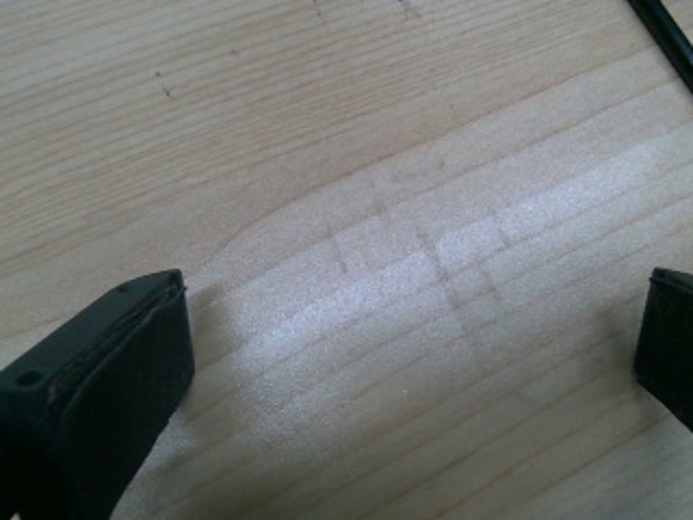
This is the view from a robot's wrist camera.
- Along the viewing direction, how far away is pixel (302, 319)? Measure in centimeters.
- 9.9 centimeters
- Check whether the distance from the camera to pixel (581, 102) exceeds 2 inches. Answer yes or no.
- Yes
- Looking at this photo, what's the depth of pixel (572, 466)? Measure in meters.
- 0.090 meters
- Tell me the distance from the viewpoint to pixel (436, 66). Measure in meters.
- 0.113 meters
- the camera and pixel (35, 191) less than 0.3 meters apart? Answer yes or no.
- Yes
